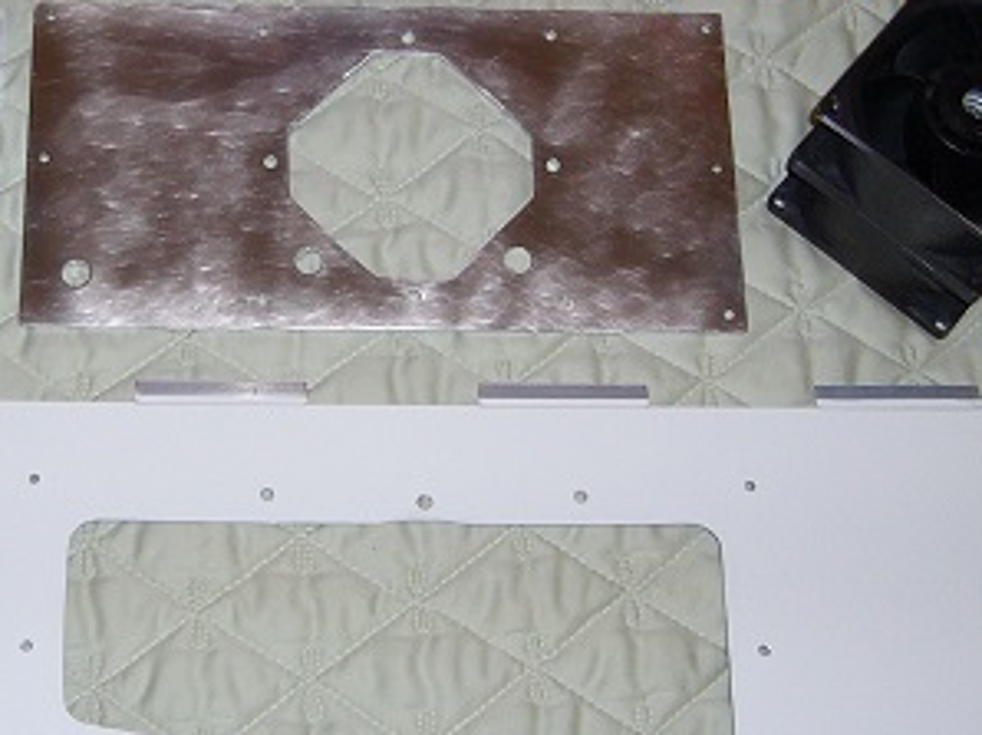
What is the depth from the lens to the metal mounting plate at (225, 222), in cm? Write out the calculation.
Opposite edges: (28, 163), (734, 172)
Actual size across the view ~ 25.5 cm
Apparent size = sqrt((734 - 28)**2 + (172 - 163)**2) = 706 px
Focal length ~ 2130 px
Distance = focal length * actual size / apparent size = 2130 * 25.5 / 706 = 76.9 cm
